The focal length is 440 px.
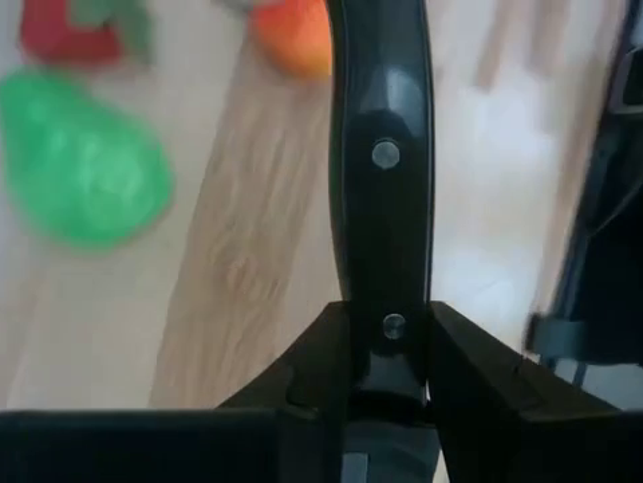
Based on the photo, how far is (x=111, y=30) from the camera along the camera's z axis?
0.132 metres

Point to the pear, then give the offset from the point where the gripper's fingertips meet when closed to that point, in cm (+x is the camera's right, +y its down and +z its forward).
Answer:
[81,158], offset (-9.2, -4.6, 3.1)

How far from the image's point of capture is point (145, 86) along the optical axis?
0.535 ft

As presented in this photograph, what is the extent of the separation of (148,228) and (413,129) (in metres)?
0.118

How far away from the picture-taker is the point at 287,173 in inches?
7.49

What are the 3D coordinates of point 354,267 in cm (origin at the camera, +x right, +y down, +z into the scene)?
(0.7, 0.6, 9.4)

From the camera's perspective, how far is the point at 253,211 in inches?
7.31

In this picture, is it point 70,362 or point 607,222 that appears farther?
point 607,222

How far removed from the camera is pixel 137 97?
16.2 cm

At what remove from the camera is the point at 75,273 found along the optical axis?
160 mm

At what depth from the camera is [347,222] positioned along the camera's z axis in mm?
93

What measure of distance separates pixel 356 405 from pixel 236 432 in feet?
0.220

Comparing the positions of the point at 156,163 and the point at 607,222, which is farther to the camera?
the point at 607,222

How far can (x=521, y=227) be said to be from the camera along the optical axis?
260 millimetres

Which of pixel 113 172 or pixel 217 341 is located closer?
pixel 113 172

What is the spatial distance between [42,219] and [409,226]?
4.57 inches

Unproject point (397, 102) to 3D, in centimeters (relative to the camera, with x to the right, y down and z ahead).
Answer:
(1.6, -2.8, 8.8)

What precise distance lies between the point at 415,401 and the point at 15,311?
0.454 feet
